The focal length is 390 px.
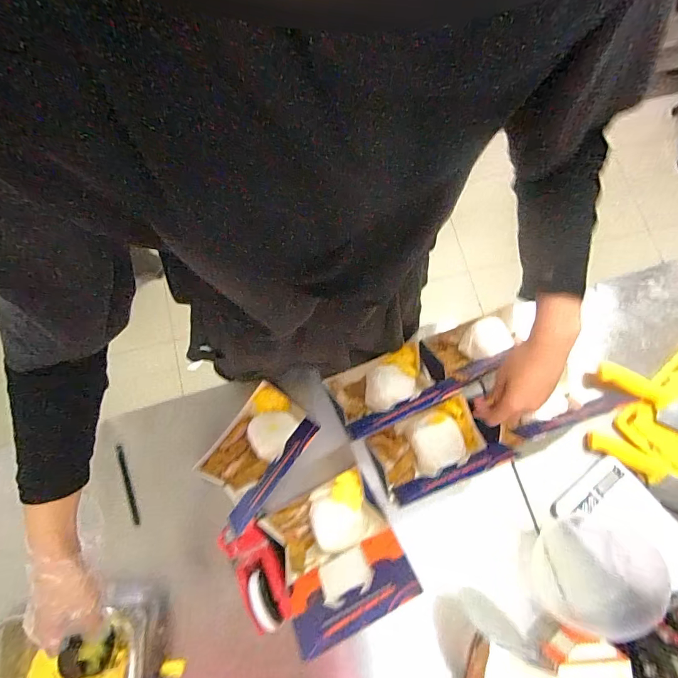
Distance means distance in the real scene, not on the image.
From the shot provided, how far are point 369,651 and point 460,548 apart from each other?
272 millimetres

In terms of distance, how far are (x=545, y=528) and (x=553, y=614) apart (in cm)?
12.4

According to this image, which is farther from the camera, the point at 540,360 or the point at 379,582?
the point at 379,582

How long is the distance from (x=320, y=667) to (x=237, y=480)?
40.7cm

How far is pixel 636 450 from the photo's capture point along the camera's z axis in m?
0.671

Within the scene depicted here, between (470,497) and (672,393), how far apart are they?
1.340 ft

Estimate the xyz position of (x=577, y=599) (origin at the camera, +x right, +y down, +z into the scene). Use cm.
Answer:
(36.8, 40.4, 56.9)

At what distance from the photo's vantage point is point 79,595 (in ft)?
1.320

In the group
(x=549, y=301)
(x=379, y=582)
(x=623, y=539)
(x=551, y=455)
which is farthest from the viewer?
(x=551, y=455)

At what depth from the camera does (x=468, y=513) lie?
2.228 feet

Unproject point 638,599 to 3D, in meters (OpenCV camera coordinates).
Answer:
(0.440, 0.385, 0.539)

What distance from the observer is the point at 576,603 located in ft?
1.863

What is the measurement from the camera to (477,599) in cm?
61.1

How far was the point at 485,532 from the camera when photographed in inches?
25.85

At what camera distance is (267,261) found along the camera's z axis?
1.633ft

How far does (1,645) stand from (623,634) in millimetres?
908

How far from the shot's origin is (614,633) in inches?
20.87

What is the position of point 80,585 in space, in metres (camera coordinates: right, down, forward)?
(-0.270, 0.260, 0.403)

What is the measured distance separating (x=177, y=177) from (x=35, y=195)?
128mm

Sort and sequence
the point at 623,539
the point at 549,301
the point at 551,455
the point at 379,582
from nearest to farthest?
the point at 549,301 → the point at 379,582 → the point at 623,539 → the point at 551,455

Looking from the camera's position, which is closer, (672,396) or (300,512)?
(300,512)

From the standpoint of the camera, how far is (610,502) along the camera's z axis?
2.036 feet

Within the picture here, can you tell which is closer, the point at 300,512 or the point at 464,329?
the point at 300,512
